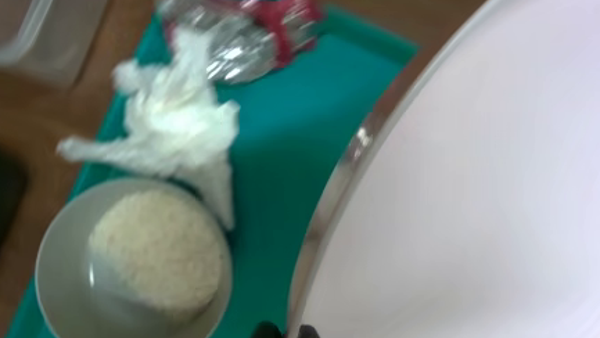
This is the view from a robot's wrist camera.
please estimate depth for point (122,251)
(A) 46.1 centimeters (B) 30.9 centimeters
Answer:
B
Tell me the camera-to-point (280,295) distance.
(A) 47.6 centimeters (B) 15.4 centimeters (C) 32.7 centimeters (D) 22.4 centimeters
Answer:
C
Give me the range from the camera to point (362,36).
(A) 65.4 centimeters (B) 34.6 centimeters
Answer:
B
